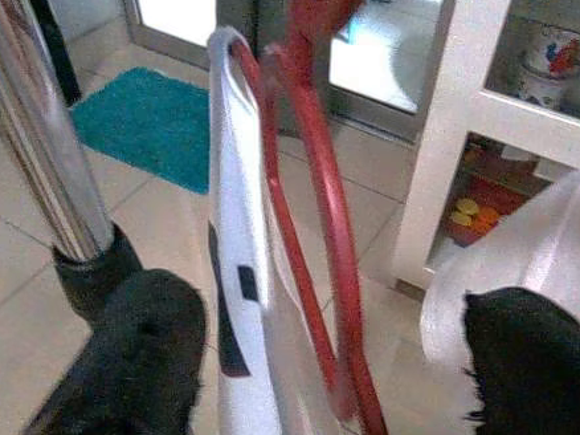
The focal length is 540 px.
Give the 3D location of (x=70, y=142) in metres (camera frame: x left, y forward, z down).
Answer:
(0.068, 0.170, -0.023)

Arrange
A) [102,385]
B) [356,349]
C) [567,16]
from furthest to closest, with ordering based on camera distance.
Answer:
1. [567,16]
2. [356,349]
3. [102,385]

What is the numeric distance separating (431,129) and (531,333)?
0.697 meters

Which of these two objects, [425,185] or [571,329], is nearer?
[571,329]

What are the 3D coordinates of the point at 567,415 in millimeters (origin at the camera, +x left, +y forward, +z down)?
(-37, 70, 26)

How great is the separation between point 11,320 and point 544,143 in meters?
0.952

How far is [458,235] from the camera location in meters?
0.935

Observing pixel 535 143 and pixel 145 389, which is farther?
pixel 535 143

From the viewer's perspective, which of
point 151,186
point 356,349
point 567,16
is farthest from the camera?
point 151,186

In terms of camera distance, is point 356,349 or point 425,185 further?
point 425,185

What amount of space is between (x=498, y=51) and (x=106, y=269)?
60.9cm

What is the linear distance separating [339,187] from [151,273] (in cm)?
4.4

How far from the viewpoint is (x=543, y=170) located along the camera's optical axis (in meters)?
0.760

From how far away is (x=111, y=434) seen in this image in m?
0.063

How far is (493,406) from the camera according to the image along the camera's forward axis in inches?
3.59

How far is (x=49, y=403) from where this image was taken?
0.065 metres

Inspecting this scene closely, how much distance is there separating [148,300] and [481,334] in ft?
0.196

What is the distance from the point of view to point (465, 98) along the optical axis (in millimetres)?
695

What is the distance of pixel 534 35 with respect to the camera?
0.653 metres

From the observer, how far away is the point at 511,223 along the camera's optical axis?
0.886ft

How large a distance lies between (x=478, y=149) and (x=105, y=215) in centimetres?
68.2

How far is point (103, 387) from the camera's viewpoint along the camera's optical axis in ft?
0.217

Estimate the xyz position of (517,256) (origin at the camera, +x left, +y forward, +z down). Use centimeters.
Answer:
(-10.9, 25.5, 1.9)
